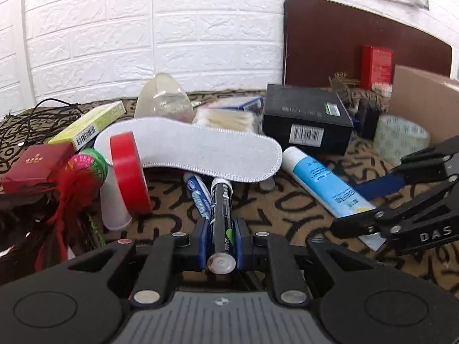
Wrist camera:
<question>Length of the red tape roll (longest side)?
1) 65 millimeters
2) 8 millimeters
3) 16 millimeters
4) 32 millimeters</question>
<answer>1</answer>
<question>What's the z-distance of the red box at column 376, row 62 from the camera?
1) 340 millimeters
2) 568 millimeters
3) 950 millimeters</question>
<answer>2</answer>
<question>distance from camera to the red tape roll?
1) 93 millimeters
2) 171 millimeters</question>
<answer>2</answer>
